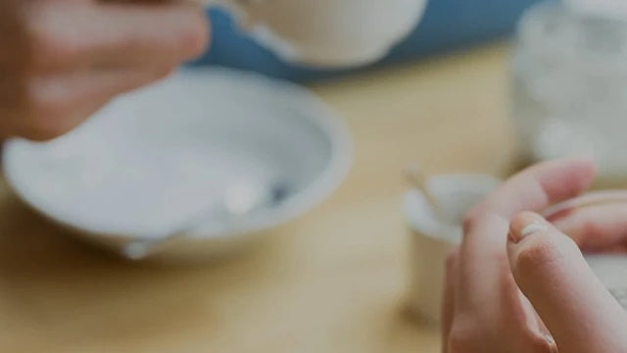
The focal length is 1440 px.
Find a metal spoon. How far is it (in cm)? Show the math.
Pixel: (221, 212)
Opposite edges: (124, 255), (282, 182)
Size in the image = √((282 − 124)² + (255 − 182)²) = 174 px
Real size ≈ 7.7 cm
Depth = focal length × real size ÷ size in the image = 1440 × 7.7 ÷ 174 = 63.7 cm
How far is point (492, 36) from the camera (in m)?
0.81
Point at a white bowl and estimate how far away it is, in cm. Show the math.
Pixel: (185, 162)
Opposite edges: (12, 185), (347, 135)
Size in the image = √((347 − 12)² + (185 − 135)²) = 339 px
Real size ≈ 15.7 cm
Depth = focal length × real size ÷ size in the image = 1440 × 15.7 ÷ 339 = 66.7 cm
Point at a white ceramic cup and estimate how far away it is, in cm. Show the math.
Pixel: (438, 235)
Opposite edges: (415, 316), (457, 174)
Size in the image = √((457 − 415)² + (316 − 174)²) = 148 px
Real size ≈ 5.9 cm
Depth = focal length × real size ÷ size in the image = 1440 × 5.9 ÷ 148 = 57.4 cm
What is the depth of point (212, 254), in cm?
61.1
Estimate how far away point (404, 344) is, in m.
0.58
